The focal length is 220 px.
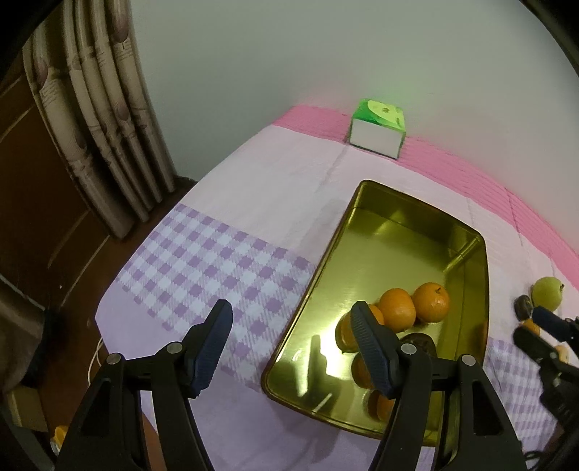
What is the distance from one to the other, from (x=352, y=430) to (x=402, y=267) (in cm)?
17.6

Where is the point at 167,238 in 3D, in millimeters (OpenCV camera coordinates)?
(-151, -8, 244)

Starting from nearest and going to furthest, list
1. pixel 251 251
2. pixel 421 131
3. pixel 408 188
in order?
1. pixel 251 251
2. pixel 408 188
3. pixel 421 131

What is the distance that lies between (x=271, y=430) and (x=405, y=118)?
0.559 m

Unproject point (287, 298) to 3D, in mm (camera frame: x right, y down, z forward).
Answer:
(-3, 51, 207)

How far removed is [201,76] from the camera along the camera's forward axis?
0.490m

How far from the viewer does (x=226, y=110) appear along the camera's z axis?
571 millimetres

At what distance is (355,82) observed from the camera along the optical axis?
0.368 metres

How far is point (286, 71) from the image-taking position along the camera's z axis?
408mm

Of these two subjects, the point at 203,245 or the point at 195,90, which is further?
the point at 195,90

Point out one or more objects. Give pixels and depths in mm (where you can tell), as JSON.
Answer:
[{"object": "green pear", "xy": [548, 292]}, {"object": "gold metal tray", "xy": [416, 210], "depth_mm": 229}]

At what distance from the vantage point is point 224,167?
0.321 metres

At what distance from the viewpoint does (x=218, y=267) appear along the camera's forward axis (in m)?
0.225

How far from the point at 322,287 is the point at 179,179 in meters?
1.053

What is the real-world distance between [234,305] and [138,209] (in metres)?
0.932

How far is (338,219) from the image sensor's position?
0.263 meters

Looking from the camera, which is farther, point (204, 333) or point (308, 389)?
point (308, 389)

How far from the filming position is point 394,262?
0.228 m
